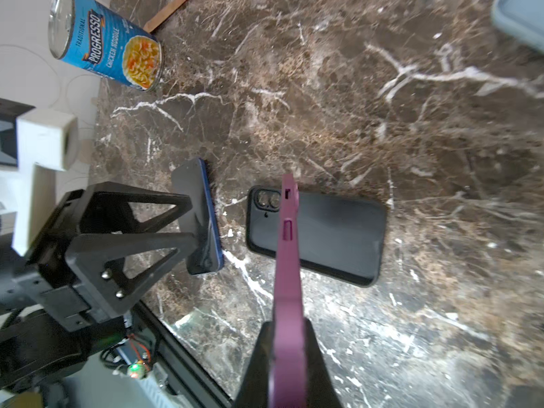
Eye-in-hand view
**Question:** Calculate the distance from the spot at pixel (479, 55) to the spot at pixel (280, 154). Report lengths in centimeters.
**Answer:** approx. 17.9 cm

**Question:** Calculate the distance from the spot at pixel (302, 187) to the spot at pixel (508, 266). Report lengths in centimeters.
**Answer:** approx. 17.1 cm

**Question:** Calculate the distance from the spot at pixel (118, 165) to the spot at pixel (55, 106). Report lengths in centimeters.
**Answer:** approx. 20.8 cm

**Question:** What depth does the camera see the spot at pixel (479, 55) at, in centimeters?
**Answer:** approx. 15.6 cm

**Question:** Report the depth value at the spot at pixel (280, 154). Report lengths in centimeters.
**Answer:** approx. 25.4 cm

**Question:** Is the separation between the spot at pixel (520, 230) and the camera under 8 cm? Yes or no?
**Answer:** no

